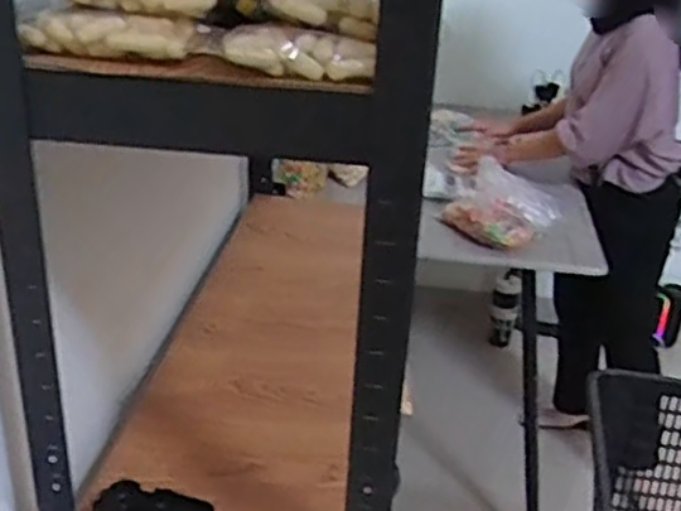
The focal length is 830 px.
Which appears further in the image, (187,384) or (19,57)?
(187,384)

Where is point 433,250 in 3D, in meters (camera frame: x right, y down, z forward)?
(0.178, -0.010, 1.591)

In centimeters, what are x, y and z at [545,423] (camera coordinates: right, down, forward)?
(52.2, 42.7, 209.9)

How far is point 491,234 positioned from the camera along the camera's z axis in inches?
60.78

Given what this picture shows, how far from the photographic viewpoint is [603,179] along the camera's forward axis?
1.806m

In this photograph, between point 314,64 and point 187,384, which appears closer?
point 314,64

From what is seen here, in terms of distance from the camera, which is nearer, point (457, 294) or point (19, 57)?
point (19, 57)

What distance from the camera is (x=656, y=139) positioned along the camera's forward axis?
5.776 feet

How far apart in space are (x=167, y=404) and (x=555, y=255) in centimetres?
83.7

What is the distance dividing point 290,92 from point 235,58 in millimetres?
45

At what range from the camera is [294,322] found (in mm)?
1103

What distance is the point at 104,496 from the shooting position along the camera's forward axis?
2.582 ft

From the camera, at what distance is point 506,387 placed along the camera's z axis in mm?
2364

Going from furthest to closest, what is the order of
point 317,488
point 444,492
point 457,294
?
point 457,294 → point 444,492 → point 317,488

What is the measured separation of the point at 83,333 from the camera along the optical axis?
86.4 cm

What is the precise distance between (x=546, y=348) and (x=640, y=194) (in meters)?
0.910

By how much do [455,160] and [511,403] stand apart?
834mm

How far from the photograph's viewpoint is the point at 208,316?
1.123 m

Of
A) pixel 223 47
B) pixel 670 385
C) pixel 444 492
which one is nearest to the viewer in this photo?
pixel 223 47

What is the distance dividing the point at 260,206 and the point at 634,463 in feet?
2.419

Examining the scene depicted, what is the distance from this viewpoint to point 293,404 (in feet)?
3.140

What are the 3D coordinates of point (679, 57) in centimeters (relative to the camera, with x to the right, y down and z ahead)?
(66.0, -38.6, 161.0)

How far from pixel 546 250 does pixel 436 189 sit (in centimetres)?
32.3
